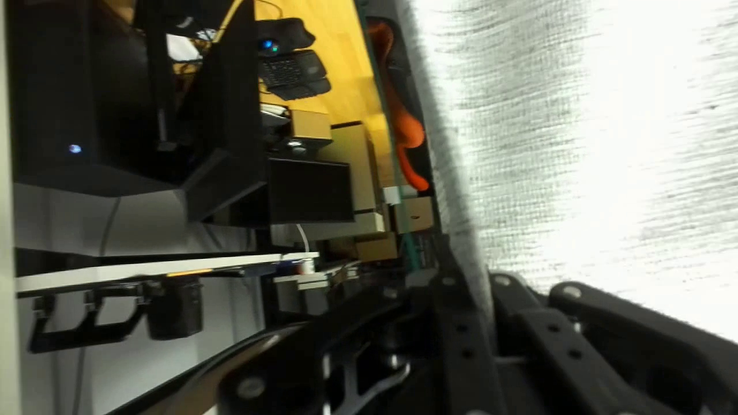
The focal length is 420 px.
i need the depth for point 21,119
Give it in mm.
975 millimetres.

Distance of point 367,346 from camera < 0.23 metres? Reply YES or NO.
YES.

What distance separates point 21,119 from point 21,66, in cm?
12.8 centimetres.

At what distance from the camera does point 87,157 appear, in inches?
38.7 inches.

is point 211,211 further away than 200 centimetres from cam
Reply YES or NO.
NO.

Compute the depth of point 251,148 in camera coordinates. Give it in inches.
32.1 inches.

